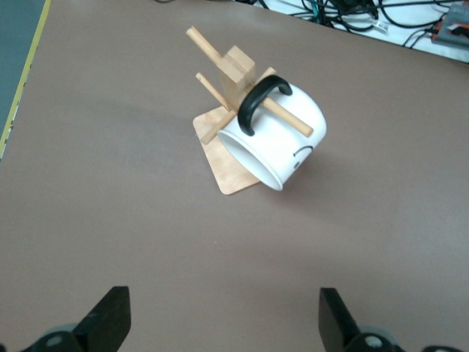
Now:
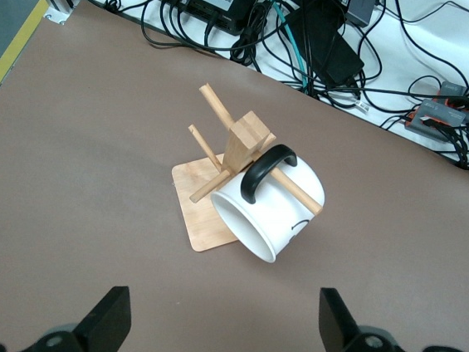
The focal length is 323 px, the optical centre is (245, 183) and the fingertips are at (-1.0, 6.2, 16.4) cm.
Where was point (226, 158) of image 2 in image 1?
[227, 98]
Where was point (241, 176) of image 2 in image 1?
[241, 112]
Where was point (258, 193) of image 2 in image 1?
[256, 124]
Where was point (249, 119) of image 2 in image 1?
[234, 53]
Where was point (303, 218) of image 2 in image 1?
[304, 145]
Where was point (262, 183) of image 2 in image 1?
[259, 114]
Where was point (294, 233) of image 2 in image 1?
[298, 160]
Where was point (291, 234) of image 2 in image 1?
[295, 161]
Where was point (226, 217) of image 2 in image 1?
[236, 155]
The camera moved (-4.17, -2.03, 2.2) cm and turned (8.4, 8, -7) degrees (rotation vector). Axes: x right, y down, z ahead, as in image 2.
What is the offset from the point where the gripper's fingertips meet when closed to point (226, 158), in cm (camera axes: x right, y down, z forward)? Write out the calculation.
Same point in image 1: (227, 98)
Lens distortion: small
Without the rotation = (227, 98) rotated by (-8.4, -8, 7) degrees = (190, 142)
Parallax in x = 190 - 226 = -36 px
Pixels from centre = 190 - 245 = -55 px
Depth = (focal length * move right - pixels from centre * move ahead) / parallax = (323 * (-4.17) - (-55) * 2.2) / (-36) = (-1346.91 - (-121)) / (-36) = -1225.91 / (-36) = 34.1 cm
Right of the camera = (x - centre x) * depth / focal length = (226 - 245) * 34.1 / 323 = -2.0 cm
Down from the camera = (y - centre y) * depth / focal length = (158 - 183) * 34.1 / 323 = -2.6 cm
Offset = (right, down, depth) - fingertips = (-2.0, -2.6, 34.1) - (-1.0, 6.2, 16.4) = (-1.0, -8.8, 17.7) cm
If I closed now, would that point be between the fingertips? no
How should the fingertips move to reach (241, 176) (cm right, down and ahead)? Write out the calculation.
Same point in image 1: (241, 112)
Lens distortion: small
Without the rotation = (241, 112) rotated by (-8.4, -8, 7) degrees = (202, 157)
Parallax in x = 202 - 241 = -39 px
Pixels from centre = 202 - 245 = -43 px
Depth = (focal length * move right - pixels from centre * move ahead) / parallax = (323 * (-4.17) - (-43) * 2.2) / (-39) = (-1346.91 - (-94.6)) / (-39) = -1252.31 / (-39) = 32.1 cm
Right of the camera = (x - centre x) * depth / focal length = (241 - 245) * 32.1 / 323 = -0.4 cm
Down from the camera = (y - centre y) * depth / focal length = (176 - 183) * 32.1 / 323 = -0.7 cm
Offset = (right, down, depth) - fingertips = (-0.4, -0.7, 32.1) - (-1.0, 6.2, 16.4) = (0.6, -6.9, 15.7) cm
If I closed now, would that point be between the fingertips? no
